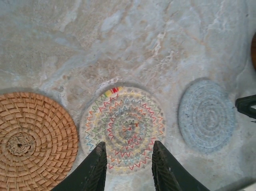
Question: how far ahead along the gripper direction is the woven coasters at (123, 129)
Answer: about 7.6 cm

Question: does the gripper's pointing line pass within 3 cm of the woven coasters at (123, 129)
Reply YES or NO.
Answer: NO

